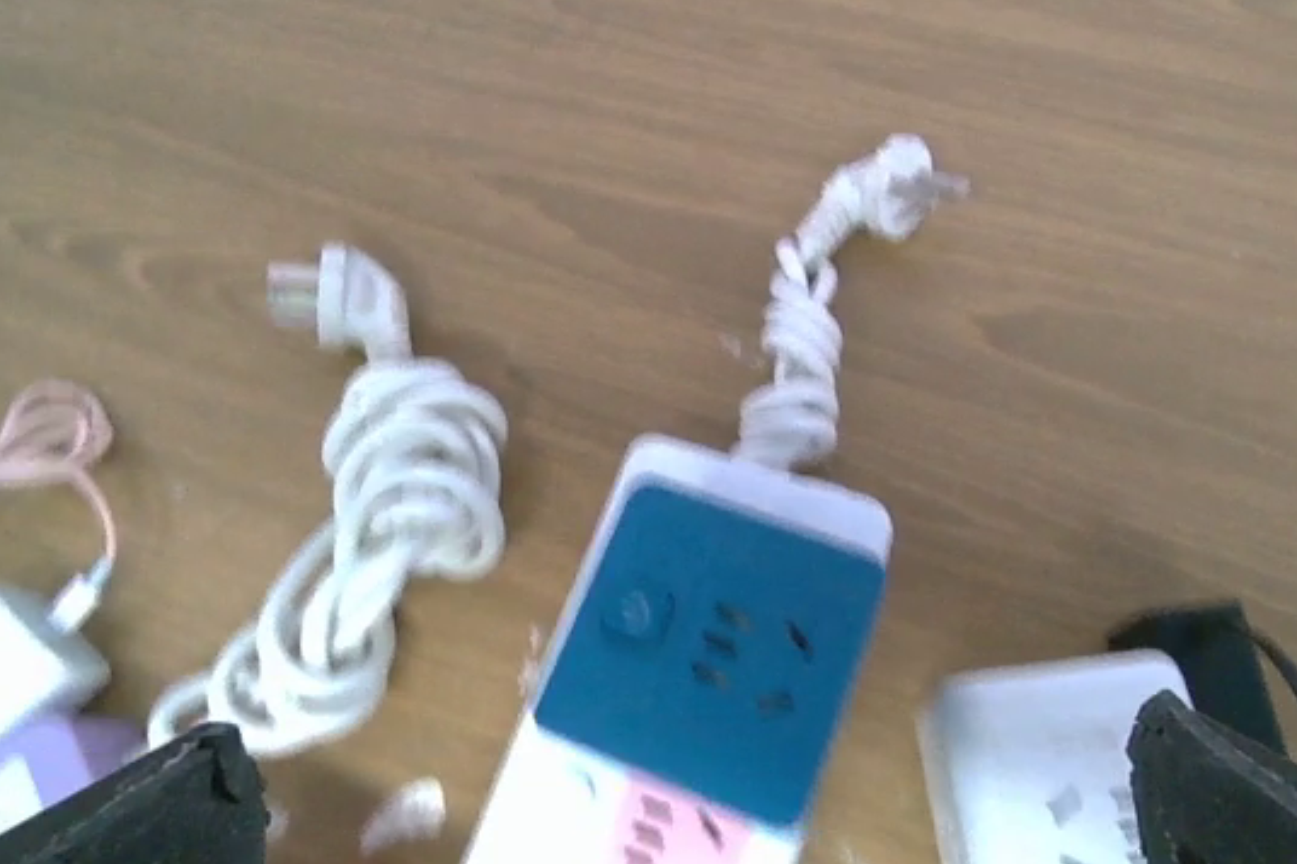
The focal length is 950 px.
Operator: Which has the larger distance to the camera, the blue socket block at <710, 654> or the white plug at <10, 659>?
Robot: The white plug
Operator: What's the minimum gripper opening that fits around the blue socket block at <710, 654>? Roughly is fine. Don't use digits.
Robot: Fifty-seven millimetres
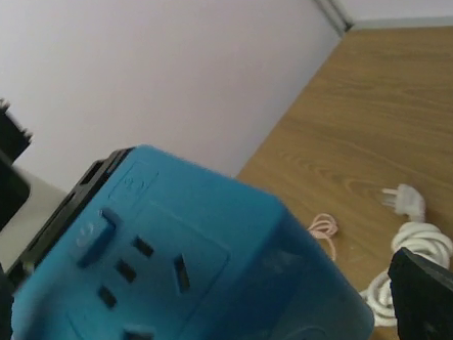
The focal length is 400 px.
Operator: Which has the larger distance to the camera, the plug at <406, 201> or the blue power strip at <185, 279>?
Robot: The plug
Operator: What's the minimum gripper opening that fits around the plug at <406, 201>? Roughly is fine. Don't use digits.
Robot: Thirty-five millimetres
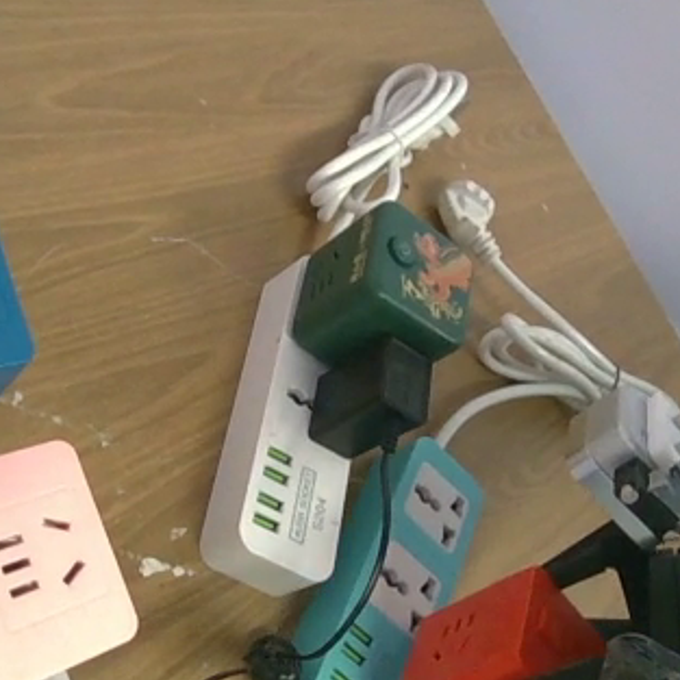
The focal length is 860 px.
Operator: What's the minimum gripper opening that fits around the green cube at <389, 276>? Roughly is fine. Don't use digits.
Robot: Seventy-four millimetres
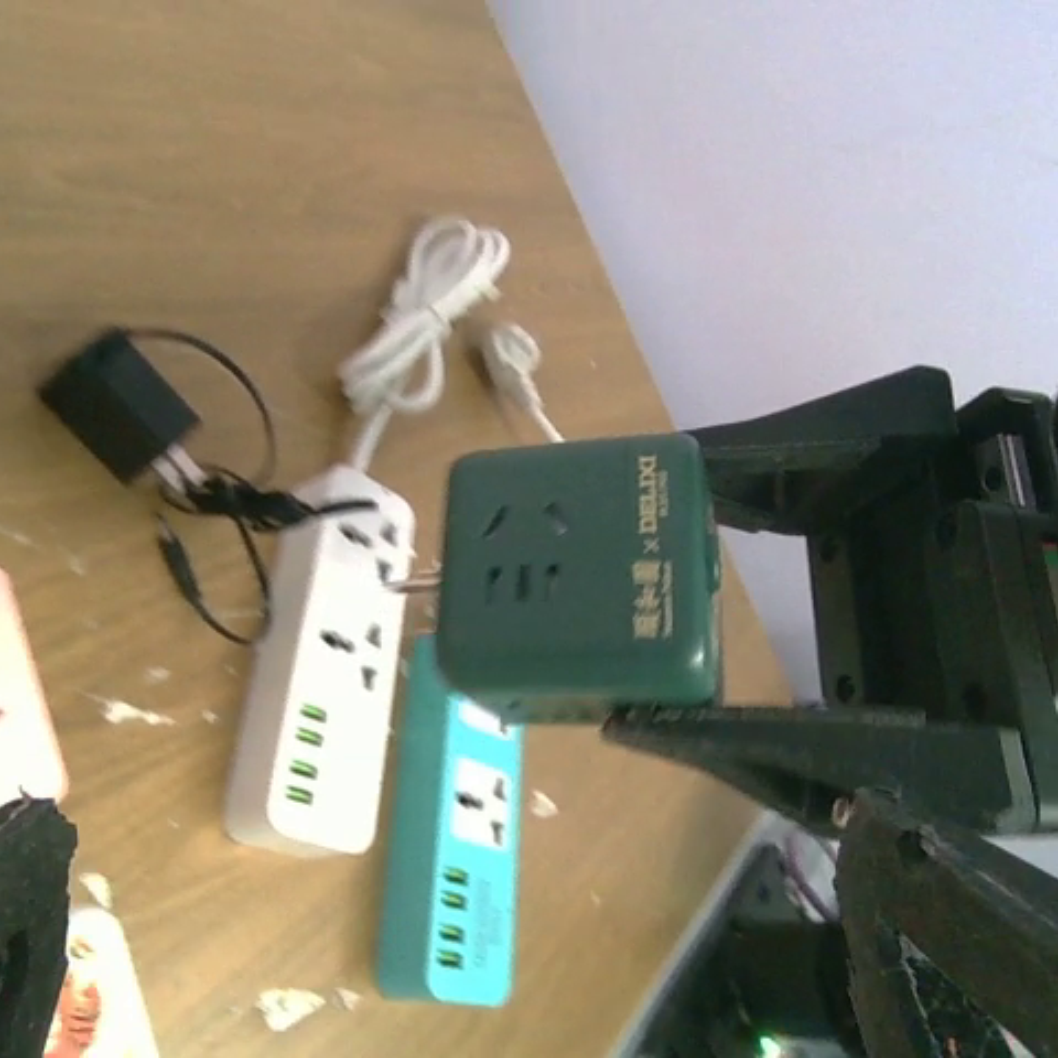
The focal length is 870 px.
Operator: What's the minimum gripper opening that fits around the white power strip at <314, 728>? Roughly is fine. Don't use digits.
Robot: Fifty-seven millimetres
